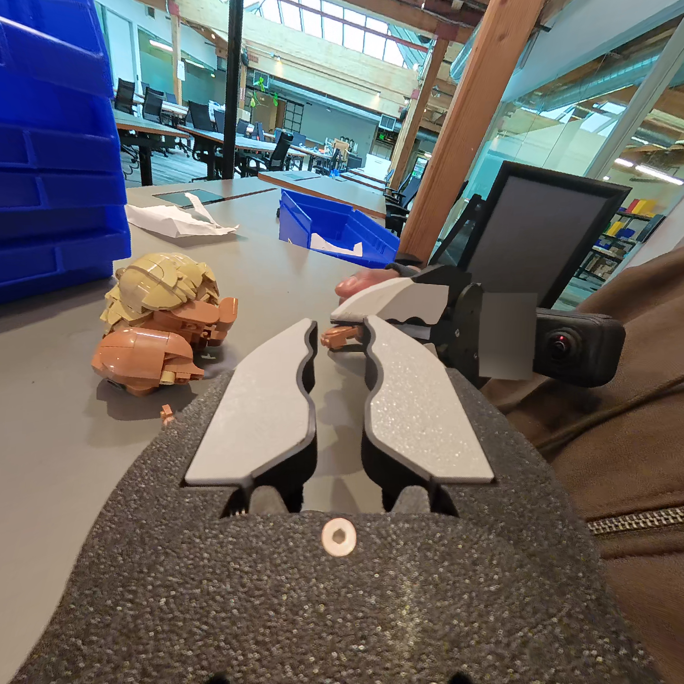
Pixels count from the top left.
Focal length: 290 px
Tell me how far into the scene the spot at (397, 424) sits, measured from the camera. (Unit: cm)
7.5 centimeters.
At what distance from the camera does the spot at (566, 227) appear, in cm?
63.1 centimeters.
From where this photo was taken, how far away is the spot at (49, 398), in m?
0.176 meters.
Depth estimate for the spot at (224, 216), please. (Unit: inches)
33.1 inches.
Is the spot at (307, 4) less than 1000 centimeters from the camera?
Yes.
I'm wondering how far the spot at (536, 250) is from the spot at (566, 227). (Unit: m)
0.068 meters.
